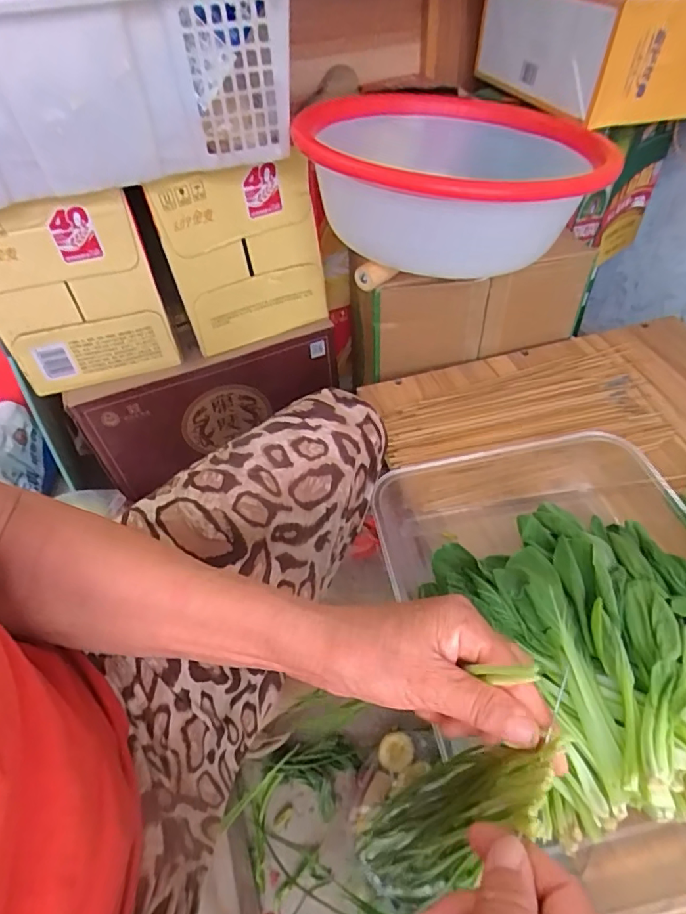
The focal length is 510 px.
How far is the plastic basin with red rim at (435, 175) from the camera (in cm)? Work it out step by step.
Edge pixels: (289, 131), (621, 169)
True span: about 41.7 cm
Apparent span = sqrt((621 - 289)^2 + (169 - 131)^2) = 334 px
Distance = focal length * true span / apparent span = 510 * 41.7 / 334 = 63.7 cm
